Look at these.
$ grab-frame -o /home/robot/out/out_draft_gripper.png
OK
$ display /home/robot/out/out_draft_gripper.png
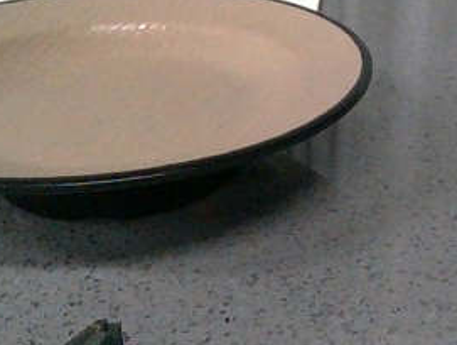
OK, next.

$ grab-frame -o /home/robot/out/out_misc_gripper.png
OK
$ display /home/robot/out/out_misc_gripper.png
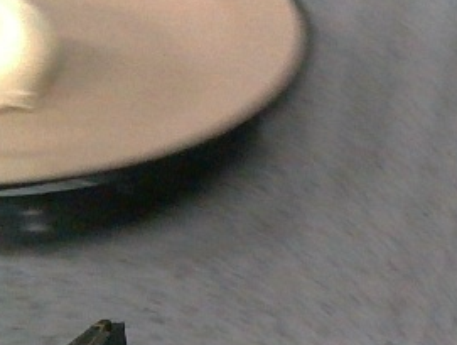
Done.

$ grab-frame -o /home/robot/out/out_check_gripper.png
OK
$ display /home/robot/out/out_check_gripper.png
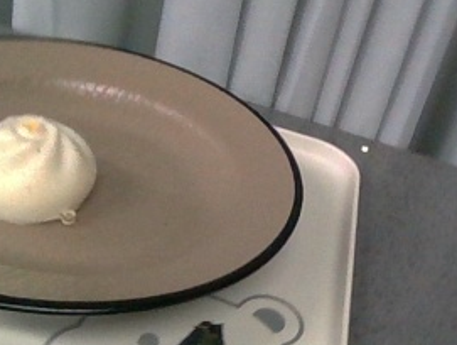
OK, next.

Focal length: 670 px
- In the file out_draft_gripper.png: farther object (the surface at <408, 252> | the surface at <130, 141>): The surface at <130, 141>
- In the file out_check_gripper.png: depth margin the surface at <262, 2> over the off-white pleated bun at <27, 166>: 16.3 cm
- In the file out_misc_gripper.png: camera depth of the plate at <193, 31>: 31.6 cm
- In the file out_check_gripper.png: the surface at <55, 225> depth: 33.5 cm
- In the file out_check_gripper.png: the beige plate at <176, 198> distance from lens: 37.6 cm
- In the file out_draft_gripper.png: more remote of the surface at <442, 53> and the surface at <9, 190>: The surface at <442, 53>
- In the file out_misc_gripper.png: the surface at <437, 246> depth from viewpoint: 24.7 cm
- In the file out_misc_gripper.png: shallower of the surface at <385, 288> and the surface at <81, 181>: The surface at <81, 181>
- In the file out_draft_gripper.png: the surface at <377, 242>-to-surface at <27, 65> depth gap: 10.5 cm
